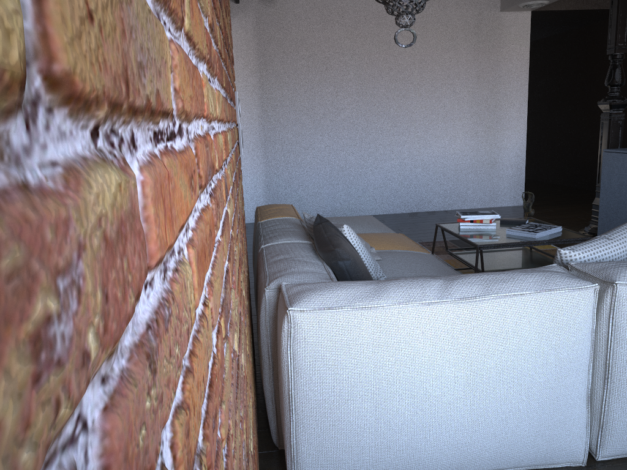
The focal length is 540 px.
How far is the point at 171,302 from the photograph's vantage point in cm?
26

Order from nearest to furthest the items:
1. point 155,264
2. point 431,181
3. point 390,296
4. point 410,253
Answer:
point 155,264, point 390,296, point 410,253, point 431,181

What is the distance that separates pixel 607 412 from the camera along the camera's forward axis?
1.84 meters

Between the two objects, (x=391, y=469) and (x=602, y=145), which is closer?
(x=391, y=469)

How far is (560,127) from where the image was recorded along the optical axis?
8.86 meters

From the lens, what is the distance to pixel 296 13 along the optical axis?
250 inches

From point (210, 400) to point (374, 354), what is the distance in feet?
4.22

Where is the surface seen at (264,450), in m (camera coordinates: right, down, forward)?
(-0.18, 0.79, 2.04)

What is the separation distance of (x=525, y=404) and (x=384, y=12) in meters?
5.74

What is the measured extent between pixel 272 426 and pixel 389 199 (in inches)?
204

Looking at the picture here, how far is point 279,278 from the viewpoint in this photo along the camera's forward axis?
196 centimetres

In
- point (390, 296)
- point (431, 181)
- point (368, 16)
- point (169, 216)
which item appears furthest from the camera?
point (431, 181)

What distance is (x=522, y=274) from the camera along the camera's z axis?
1.82 m

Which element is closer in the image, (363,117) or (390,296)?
(390,296)

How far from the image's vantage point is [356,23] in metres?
6.46

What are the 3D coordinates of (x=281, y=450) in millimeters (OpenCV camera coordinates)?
(-118, 793, 2034)

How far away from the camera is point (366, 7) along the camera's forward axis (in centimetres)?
644

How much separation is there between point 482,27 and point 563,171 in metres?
3.34

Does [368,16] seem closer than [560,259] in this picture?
No

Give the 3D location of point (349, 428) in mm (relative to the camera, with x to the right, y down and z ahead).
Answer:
(113, 592, 1691)

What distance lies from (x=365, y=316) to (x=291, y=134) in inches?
205

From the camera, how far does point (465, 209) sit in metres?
7.05

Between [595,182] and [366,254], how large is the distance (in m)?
6.78
